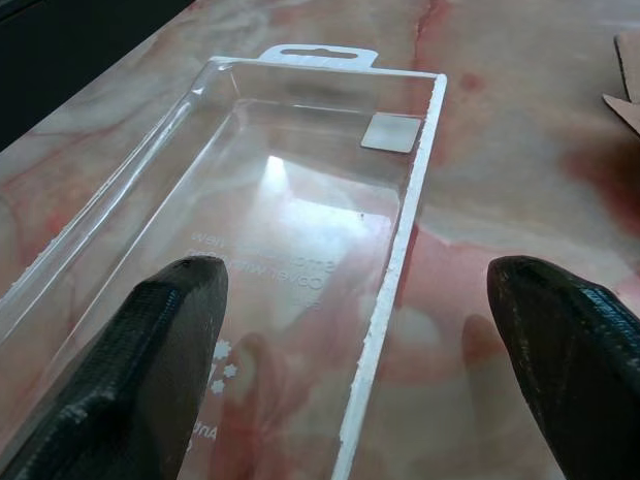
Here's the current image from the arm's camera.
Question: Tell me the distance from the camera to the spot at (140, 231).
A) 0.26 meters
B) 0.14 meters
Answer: B

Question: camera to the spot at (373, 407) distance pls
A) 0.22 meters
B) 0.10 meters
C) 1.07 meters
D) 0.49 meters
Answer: B

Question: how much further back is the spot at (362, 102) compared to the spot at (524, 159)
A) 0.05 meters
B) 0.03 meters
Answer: B

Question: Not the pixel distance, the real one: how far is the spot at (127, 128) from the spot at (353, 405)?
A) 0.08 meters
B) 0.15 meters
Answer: B

